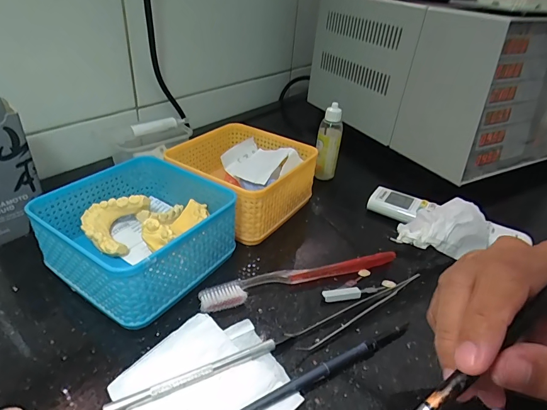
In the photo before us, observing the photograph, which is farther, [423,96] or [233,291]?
[423,96]

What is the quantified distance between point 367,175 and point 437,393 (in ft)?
1.631

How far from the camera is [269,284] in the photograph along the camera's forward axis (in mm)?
316

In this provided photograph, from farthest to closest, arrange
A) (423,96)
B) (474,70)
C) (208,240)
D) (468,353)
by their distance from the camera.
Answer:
(423,96)
(474,70)
(208,240)
(468,353)

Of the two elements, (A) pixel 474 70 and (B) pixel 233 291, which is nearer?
(B) pixel 233 291

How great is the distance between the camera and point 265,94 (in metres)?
0.835

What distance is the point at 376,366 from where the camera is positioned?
0.261 metres

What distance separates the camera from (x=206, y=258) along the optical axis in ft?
1.007

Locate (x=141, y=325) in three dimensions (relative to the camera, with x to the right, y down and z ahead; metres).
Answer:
(-0.098, 0.090, 0.266)

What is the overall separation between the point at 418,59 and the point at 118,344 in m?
0.457

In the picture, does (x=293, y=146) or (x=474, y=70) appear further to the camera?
(x=474, y=70)

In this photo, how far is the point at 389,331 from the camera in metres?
0.283

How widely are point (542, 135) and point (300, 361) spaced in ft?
1.732

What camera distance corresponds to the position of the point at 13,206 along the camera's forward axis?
33.0cm

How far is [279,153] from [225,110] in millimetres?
458

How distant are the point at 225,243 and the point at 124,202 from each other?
0.104 m

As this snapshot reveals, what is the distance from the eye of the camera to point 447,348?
0.531 feet

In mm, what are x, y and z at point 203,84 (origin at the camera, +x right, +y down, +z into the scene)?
(-235, -400, 1190)

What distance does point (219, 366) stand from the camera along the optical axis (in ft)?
0.799

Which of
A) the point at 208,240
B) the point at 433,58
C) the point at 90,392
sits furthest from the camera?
the point at 433,58

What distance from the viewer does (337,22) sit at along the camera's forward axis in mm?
581

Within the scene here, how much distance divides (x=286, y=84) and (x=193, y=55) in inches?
16.45

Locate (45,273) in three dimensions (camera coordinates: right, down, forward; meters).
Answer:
(-0.198, 0.059, 0.306)
